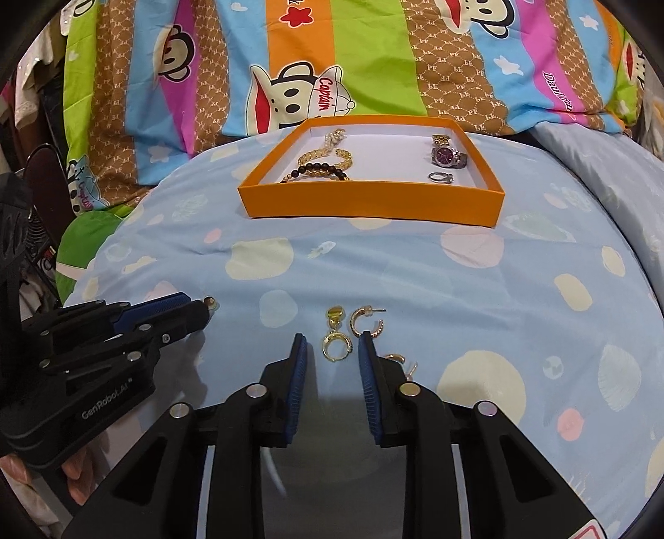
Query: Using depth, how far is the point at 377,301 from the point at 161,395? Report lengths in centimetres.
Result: 14.5
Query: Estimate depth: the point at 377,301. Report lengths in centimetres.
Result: 14.2
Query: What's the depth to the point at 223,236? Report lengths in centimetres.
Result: 20.8
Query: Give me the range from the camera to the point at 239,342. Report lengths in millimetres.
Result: 139
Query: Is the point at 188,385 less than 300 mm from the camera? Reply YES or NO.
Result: YES.
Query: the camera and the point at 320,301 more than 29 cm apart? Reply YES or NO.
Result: NO.
